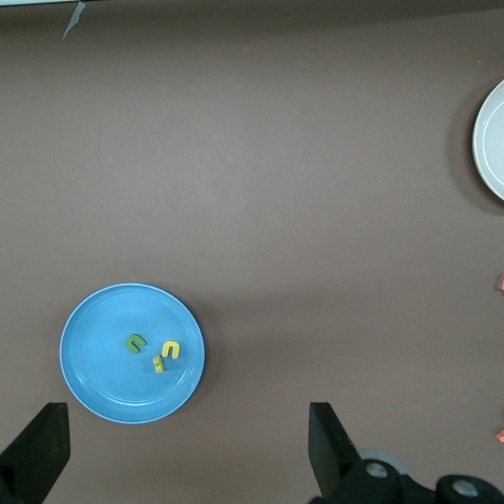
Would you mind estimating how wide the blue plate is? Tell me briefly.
Maybe 0.198 m.
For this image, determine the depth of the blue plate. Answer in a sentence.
I'd estimate 0.576 m.
